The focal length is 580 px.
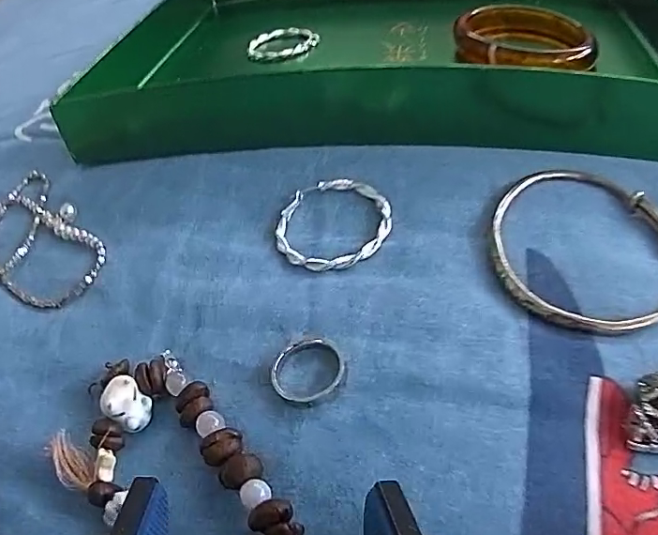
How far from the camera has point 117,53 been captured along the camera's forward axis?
0.29 meters

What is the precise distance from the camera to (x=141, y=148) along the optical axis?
24.8 cm

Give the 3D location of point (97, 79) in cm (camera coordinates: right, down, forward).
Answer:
(-11.5, -10.0, 27.0)

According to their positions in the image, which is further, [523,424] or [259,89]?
[259,89]

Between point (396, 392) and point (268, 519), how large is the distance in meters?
0.05

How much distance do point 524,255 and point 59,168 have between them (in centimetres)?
22.0

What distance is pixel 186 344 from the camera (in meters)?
0.17

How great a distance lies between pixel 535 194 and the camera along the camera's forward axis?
0.20m

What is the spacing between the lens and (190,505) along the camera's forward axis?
0.445ft

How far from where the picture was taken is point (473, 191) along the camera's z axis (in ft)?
0.66

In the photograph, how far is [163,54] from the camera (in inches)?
13.14

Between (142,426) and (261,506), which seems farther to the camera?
(142,426)

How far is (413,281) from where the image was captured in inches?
6.89

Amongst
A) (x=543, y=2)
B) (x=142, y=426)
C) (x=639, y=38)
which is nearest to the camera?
(x=142, y=426)

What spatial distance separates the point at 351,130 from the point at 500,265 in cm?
8.7

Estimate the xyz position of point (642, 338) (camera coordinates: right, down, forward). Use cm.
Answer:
(9.1, 1.8, 14.9)

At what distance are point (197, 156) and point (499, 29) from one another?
17.6 cm

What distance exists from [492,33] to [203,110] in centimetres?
16.4

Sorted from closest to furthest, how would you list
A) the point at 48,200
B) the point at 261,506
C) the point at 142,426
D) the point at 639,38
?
the point at 261,506
the point at 142,426
the point at 48,200
the point at 639,38

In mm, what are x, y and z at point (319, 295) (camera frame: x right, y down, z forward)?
(-3, 8, 177)

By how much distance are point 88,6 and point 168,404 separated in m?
0.52

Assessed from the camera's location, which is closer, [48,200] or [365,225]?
[365,225]

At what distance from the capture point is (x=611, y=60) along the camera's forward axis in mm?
271
